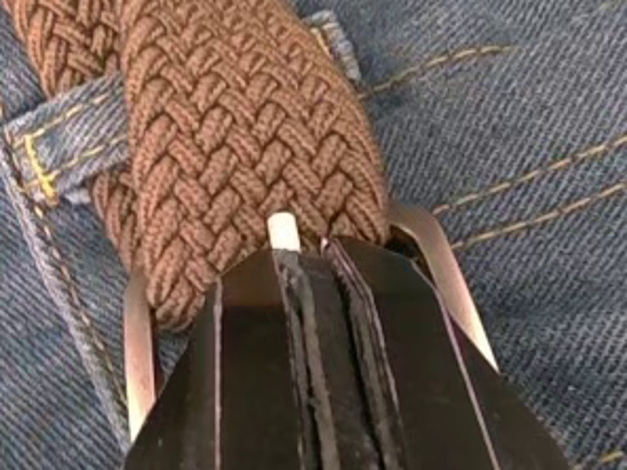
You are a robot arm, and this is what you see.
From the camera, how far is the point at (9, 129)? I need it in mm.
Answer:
The depth is 113 millimeters.
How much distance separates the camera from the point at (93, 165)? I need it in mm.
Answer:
110 millimeters, roughly.
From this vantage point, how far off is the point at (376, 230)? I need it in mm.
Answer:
95 millimeters or so.
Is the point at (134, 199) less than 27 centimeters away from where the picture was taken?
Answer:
yes
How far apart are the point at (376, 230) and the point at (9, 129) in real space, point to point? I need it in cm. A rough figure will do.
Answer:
Looks like 5 centimeters.
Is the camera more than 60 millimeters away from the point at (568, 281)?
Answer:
yes
